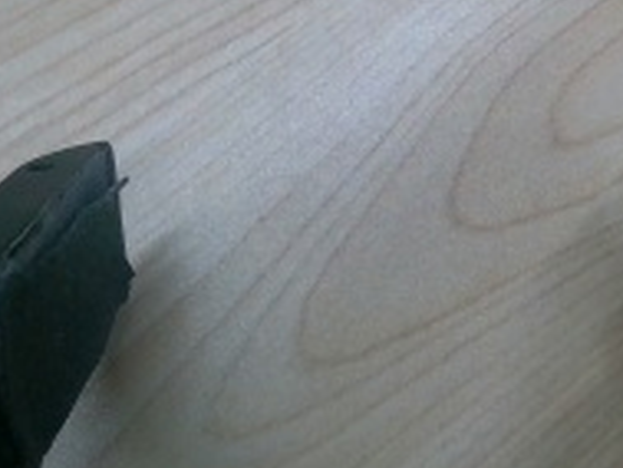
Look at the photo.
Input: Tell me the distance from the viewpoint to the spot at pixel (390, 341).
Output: It's 101 millimeters away.
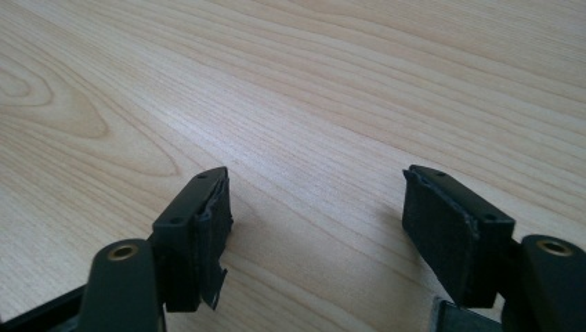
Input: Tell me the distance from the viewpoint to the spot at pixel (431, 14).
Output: It's 174 millimeters away.
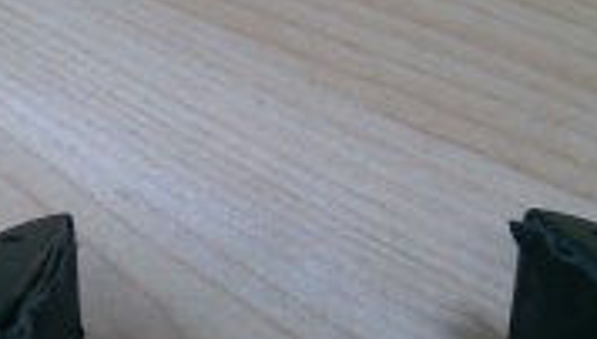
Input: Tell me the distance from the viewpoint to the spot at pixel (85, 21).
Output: It's 142 millimeters away.
